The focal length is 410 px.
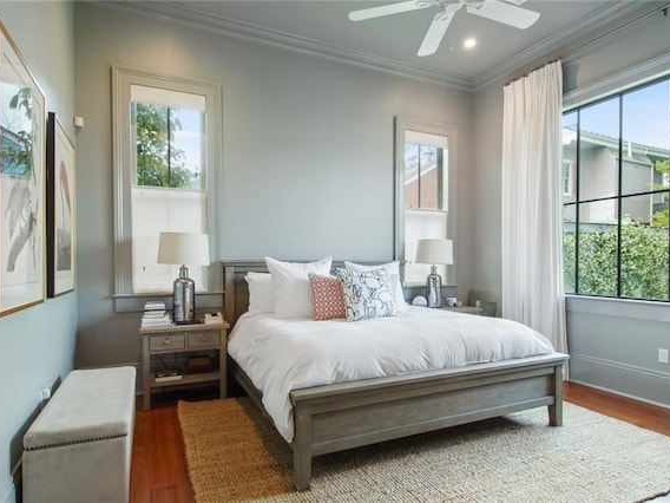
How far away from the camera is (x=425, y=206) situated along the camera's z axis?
16.0ft

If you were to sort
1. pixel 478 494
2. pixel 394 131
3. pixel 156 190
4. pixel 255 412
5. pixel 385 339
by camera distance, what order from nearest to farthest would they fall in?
1. pixel 478 494
2. pixel 385 339
3. pixel 255 412
4. pixel 156 190
5. pixel 394 131

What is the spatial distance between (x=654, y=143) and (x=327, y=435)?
11.5 feet

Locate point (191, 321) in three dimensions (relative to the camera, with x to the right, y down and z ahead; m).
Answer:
(-1.17, 0.57, 3.37)

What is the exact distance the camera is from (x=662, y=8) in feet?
10.3

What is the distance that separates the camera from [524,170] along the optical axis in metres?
4.23

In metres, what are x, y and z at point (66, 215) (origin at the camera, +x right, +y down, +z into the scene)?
(-1.83, -0.25, 2.85)

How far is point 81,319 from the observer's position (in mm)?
3376

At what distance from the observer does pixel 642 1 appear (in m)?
3.24

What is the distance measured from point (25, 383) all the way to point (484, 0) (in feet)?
10.7

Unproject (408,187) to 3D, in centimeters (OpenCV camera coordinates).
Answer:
(87, -76, 481)

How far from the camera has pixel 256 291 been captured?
3.58 m

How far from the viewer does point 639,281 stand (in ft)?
11.3

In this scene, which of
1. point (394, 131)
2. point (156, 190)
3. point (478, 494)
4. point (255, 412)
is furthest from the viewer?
point (394, 131)

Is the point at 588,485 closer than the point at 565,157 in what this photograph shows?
Yes

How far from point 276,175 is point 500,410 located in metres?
2.82

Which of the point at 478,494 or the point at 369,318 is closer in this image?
the point at 478,494

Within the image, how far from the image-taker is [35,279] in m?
2.08

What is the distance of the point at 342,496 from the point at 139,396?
2213 millimetres

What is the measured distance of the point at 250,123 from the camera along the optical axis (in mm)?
3967

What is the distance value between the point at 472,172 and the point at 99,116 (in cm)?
402

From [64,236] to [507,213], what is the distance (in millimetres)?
4065

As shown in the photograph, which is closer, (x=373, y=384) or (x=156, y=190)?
(x=373, y=384)
